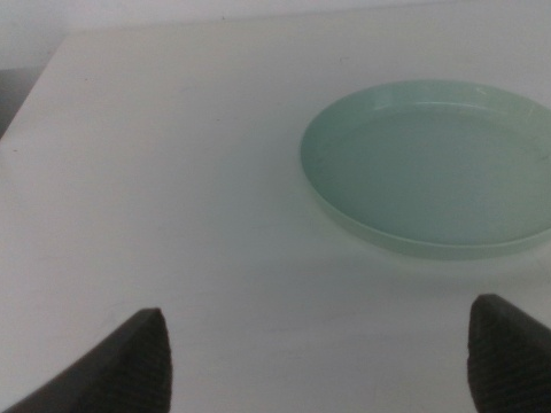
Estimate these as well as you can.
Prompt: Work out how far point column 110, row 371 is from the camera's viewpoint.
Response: Somewhere near 0.090 metres.

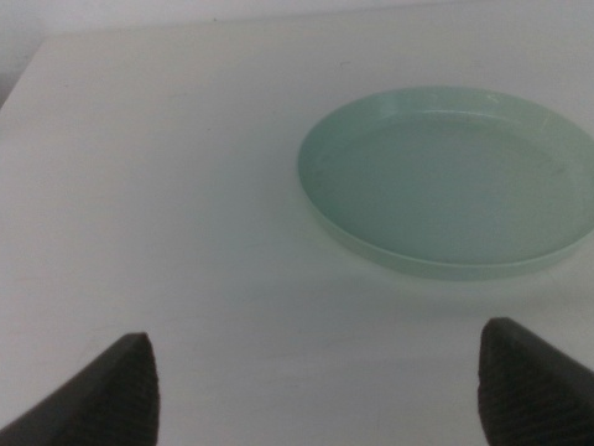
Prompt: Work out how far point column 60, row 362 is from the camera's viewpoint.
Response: Somewhere near 0.274 metres.

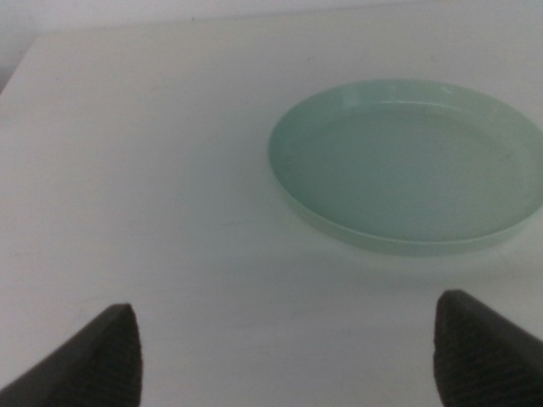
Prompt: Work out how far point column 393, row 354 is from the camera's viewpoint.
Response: Somewhere near 0.251 metres.

